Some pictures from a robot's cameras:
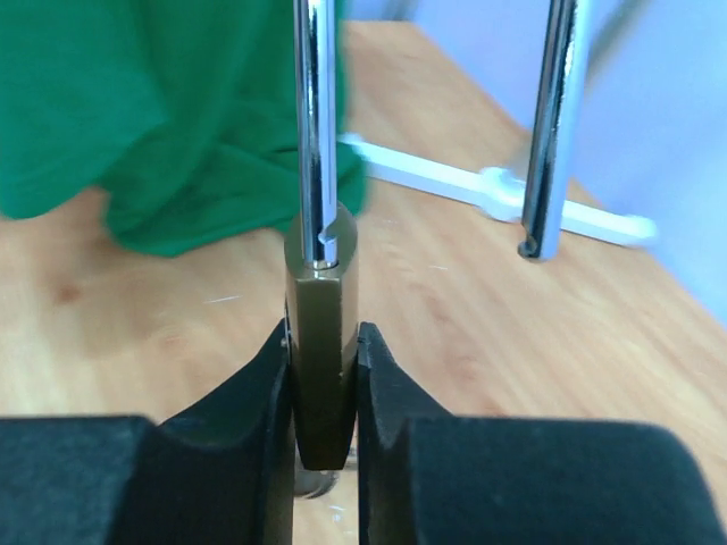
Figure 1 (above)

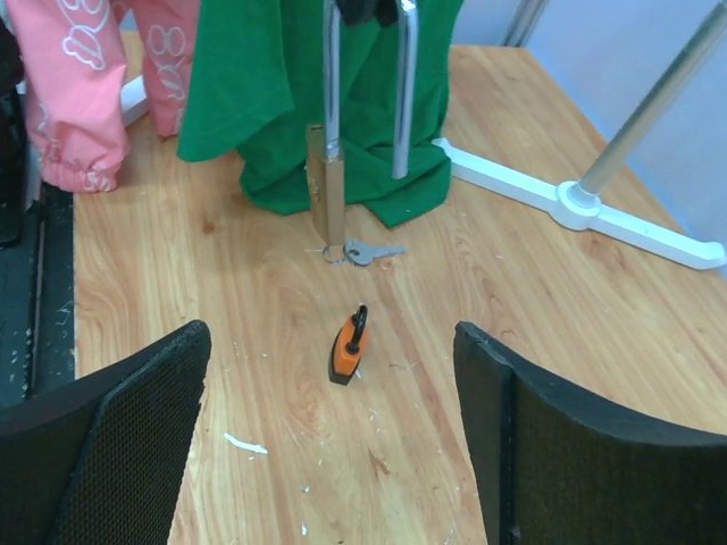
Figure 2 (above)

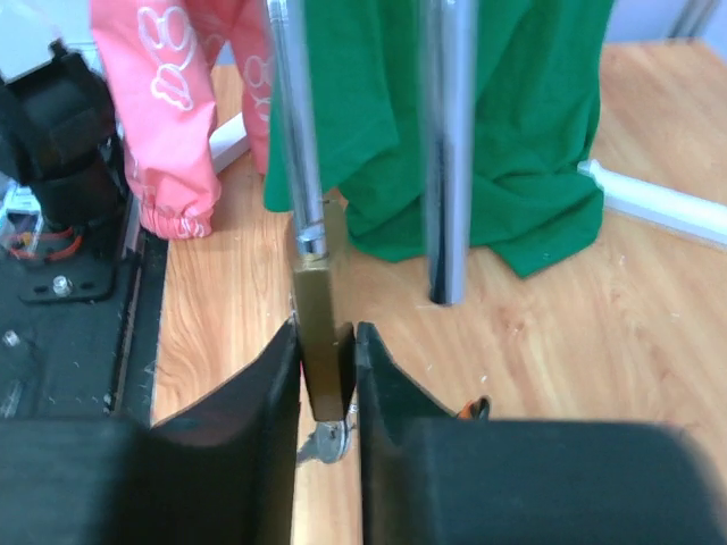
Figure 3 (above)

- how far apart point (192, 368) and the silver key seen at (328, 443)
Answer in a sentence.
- The distance from point (192, 368) to the silver key seen at (328, 443) is 251 mm.
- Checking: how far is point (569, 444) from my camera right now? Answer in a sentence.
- The scene depth at point (569, 444) is 33 mm.
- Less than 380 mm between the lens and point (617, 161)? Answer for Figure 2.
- no
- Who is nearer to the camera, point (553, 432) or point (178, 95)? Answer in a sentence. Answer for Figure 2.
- Between point (178, 95) and point (553, 432), the nearer to the camera turns out to be point (553, 432).
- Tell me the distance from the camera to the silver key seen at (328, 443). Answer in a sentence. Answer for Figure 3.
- Along the camera's viewing axis, the silver key seen at (328, 443) is 134 mm out.
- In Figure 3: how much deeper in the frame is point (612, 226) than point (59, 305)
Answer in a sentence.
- Subtracting the depth of point (59, 305) from that of point (612, 226) gives 82 mm.
